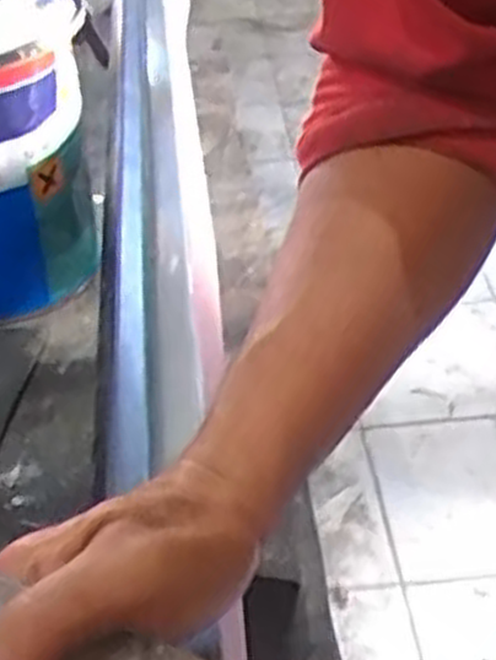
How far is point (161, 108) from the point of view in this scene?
0.736 metres

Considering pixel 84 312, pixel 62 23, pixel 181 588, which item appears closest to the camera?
pixel 181 588

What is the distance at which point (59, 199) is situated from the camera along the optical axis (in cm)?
71.2

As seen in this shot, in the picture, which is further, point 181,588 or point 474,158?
point 474,158

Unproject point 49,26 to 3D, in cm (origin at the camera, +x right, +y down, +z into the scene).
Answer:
(-13.8, -21.1, 65.0)

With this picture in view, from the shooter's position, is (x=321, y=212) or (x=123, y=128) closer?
(x=321, y=212)

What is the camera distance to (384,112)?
38.4cm

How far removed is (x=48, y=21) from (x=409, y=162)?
0.370 m

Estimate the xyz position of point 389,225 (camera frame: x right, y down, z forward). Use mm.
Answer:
(56, -41, 373)

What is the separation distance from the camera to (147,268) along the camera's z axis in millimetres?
567

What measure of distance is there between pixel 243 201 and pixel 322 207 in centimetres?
48.8

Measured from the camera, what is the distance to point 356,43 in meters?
0.391

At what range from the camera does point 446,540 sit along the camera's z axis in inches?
54.27

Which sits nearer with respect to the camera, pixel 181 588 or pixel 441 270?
pixel 181 588

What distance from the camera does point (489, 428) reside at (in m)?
1.516

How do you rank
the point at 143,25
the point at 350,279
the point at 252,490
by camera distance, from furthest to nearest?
the point at 143,25 > the point at 350,279 > the point at 252,490

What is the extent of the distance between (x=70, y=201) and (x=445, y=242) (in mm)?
410

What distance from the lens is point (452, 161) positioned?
38.0 centimetres

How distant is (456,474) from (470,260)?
1.118 m

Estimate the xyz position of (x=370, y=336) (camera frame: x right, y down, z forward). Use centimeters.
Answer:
(4.7, 0.3, 36.4)

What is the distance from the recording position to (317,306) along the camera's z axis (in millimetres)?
360

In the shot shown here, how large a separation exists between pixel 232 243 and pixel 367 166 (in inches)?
16.53
